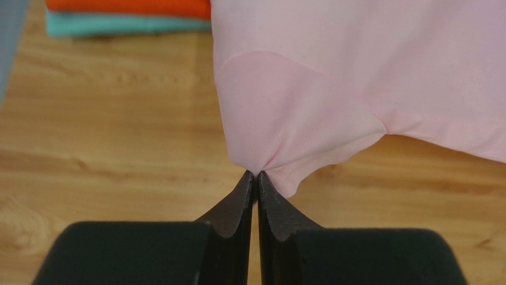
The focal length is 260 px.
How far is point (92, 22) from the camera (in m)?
0.303
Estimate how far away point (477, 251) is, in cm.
28.9
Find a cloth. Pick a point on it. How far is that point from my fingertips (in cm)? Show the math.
Where the fingertips would meet: pixel (255, 177), depth ≈ 14.9 cm
Cloth: pixel (65, 24), depth ≈ 30.3 cm
Forward = object depth - fingertip depth = 30.3 - 14.9 = 15.4 cm
Right of the fingertips ≈ -22.7 cm
Down from the fingertips ≈ -16.3 cm
Straight-line distance = √(forward² + right² + down²) = √(15.4² + (-22.7)² + (-16.3)²) = 31.9 cm
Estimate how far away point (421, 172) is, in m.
0.303
